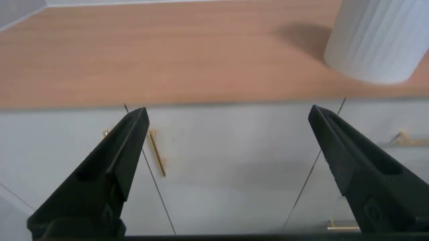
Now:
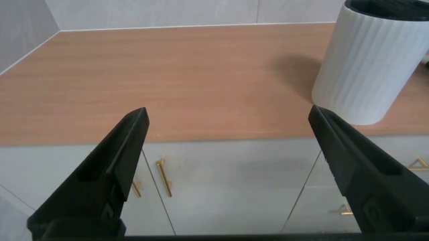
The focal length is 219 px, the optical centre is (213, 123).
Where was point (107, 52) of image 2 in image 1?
[97, 23]
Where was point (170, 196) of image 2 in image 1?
[164, 176]
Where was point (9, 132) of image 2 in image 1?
out of view
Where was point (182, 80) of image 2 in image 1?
[178, 46]
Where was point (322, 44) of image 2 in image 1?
[332, 14]
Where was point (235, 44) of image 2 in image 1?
[236, 14]
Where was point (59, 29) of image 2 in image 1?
[46, 4]
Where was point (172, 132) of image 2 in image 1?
[164, 92]
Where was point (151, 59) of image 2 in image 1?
[145, 28]
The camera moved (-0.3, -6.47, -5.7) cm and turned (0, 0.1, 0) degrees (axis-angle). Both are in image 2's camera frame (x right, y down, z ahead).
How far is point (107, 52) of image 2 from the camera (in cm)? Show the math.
In image 1: (97, 23)
Lens distortion: small
With the camera's turn undone = (97, 23) rotated by (0, -0.1, 0) degrees = (97, 23)
Shift in y = 23 - 52 = -29 px
Pixels from centre = 23 - 123 = -100 px
Depth = (focal length * move down - pixels from centre * move ahead) / shift = (219 * (-6.47) - (-100) * (-5.7)) / (-29) = (-1416.93 - 570) / (-29) = -1986.93 / (-29) = 68.5 cm
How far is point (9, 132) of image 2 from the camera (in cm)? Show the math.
In image 1: out of view, so can't triangulate
Depth ≈ 43.3 cm
